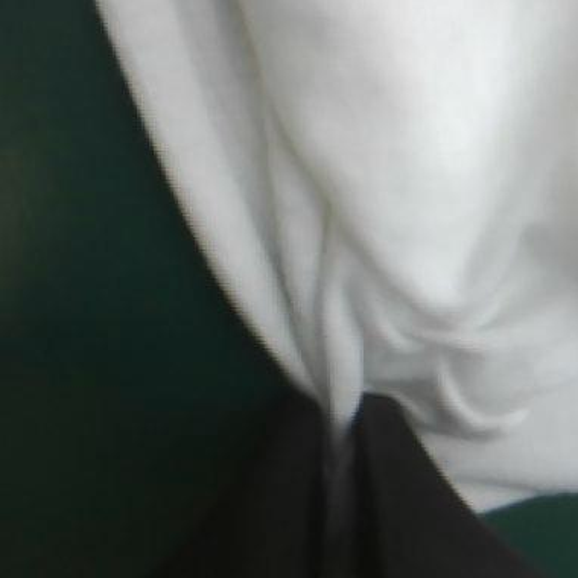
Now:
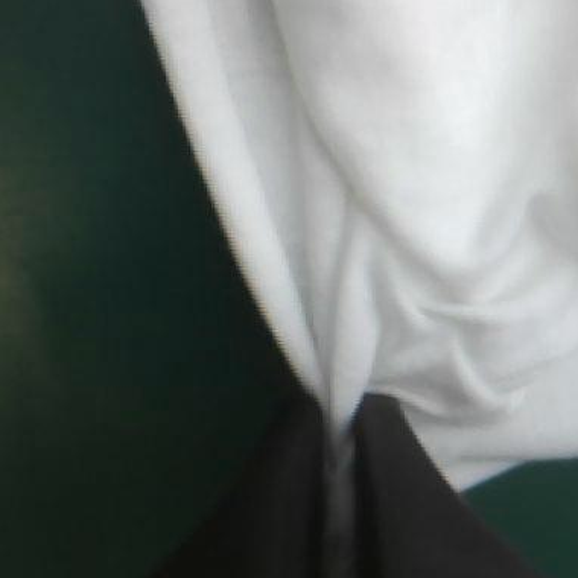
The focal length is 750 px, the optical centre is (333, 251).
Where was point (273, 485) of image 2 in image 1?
on the gripper
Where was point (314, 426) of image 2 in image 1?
on the gripper
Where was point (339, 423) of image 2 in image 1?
moved
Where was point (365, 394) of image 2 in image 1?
moved
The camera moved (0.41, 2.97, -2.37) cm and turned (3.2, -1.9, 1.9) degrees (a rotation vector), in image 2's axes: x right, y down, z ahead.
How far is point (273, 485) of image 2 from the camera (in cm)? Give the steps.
Match in image 1: it moves with the camera, so can't triangulate
Estimated depth ≈ 8.8 cm
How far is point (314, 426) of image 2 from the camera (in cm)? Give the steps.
Match in image 1: it moves with the camera, so can't triangulate
Estimated depth ≈ 10.4 cm
